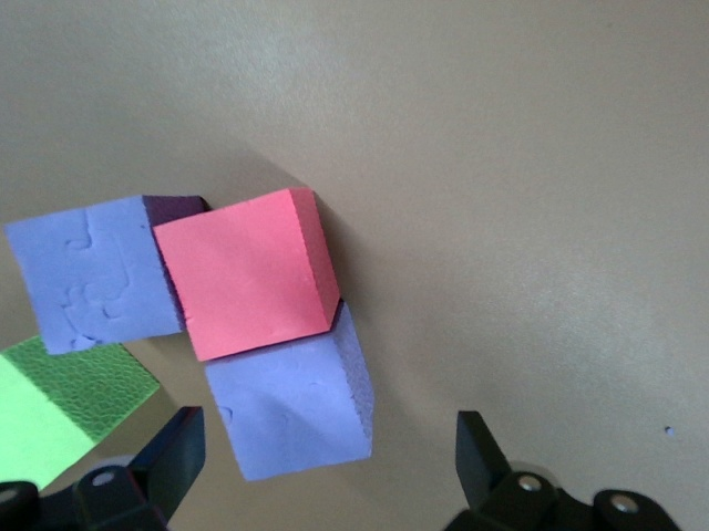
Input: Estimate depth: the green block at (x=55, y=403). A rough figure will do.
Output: Approx. 19 cm.
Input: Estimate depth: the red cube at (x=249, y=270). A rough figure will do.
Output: Approx. 17 cm.
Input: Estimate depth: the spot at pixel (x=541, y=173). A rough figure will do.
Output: Approx. 22 cm.
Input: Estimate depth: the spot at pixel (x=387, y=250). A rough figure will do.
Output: Approx. 23 cm.
